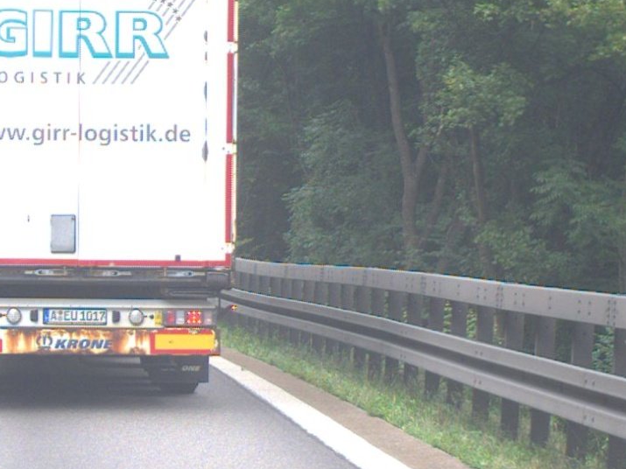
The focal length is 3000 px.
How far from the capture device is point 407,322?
26.1m

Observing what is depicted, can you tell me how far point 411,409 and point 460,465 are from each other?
200 inches

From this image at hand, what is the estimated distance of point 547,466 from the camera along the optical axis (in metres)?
18.4

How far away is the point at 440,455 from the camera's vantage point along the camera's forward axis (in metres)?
19.8

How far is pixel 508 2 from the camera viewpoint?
141 ft

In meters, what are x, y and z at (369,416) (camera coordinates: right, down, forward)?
(0.45, 1.43, 23.81)

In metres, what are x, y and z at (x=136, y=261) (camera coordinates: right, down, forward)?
(-1.38, 0.21, 23.43)

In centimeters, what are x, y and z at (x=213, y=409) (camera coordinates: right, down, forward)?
(-80, 141, 2427)

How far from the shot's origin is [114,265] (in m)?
23.5

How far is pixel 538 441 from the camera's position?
2107cm

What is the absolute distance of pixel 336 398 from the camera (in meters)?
26.4

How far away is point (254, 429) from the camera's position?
22.3 m

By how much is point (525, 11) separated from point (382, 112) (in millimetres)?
23739

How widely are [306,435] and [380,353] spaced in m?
9.27

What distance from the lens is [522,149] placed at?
49574mm
